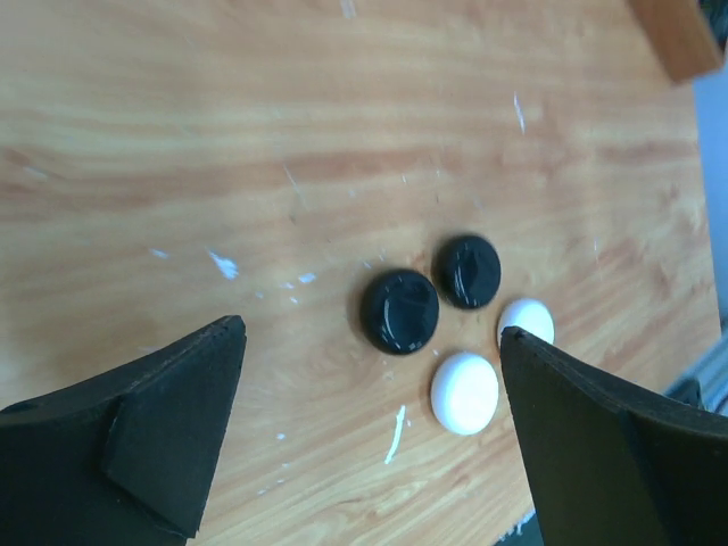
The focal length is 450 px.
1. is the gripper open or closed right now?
The gripper is open.
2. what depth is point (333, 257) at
236 millimetres
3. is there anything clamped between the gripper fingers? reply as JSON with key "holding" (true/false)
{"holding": false}
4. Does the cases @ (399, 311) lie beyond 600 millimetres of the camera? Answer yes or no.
no
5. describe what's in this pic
A gripper's two dark fingers are over a worn wooden surface with two black and two white round puck-like objects on it.
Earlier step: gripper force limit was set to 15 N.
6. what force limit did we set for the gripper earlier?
The gripper force limit was set to 15 N.
